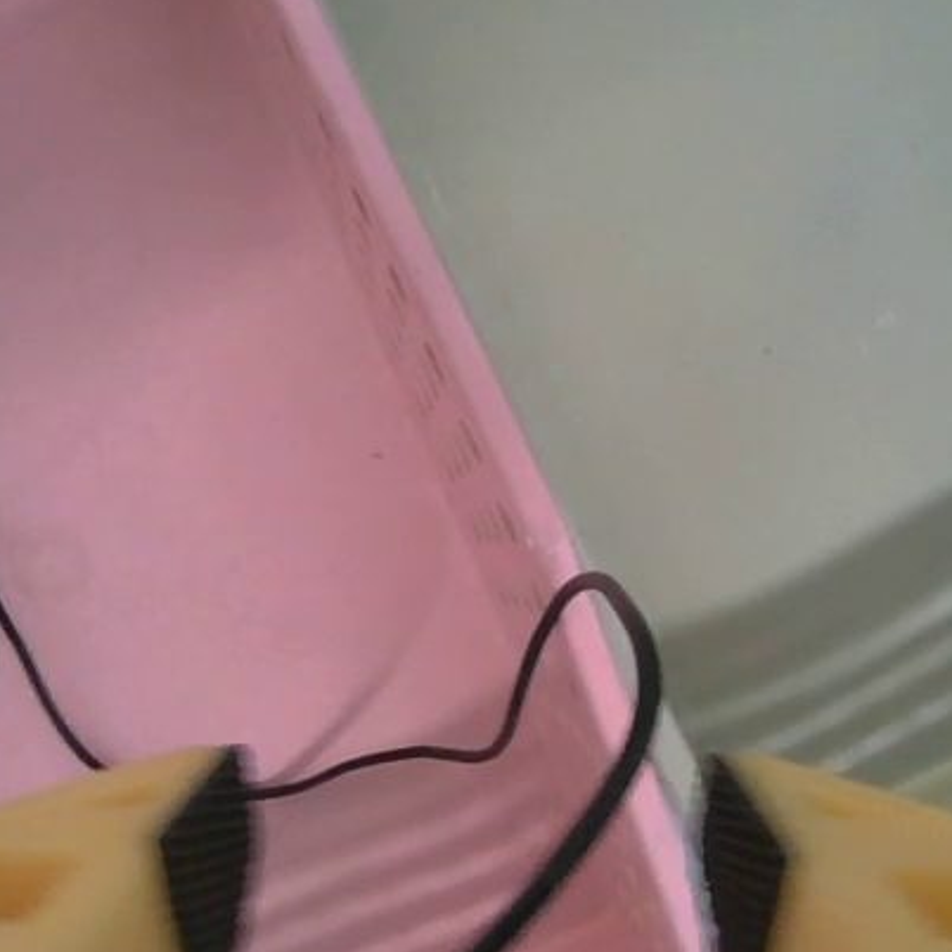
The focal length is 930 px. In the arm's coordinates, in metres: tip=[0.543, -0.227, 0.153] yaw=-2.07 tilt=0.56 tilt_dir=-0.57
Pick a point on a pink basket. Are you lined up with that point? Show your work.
Pink basket: at (91, 174)
Where the gripper would land: (461, 667)
Error right in the image ≈ -0.091 m
Error up in the image ≈ 0.118 m
Image right, in the arm's axes = (cos(yaw), sin(yaw)) = (cos(-2.07), sin(-2.07)) = (-0.479, -0.878)
Image up, in the arm's axes = (-sin(yaw), cos(yaw)) = (0.878, -0.479)
Move = error right × image right + error up × image up = -0.091 × (-0.479, -0.878) + 0.118 × (0.878, -0.479) = (0.147, 0.023) m
New position = tip + move = (0.543, -0.227) + (0.147, 0.023) = (0.690, -0.204) m
Distance to move = √(0.147² + 0.023²) = 0.149 m
Lined up (within 0.02 m)? 0.149 ≥ 0.02, so no
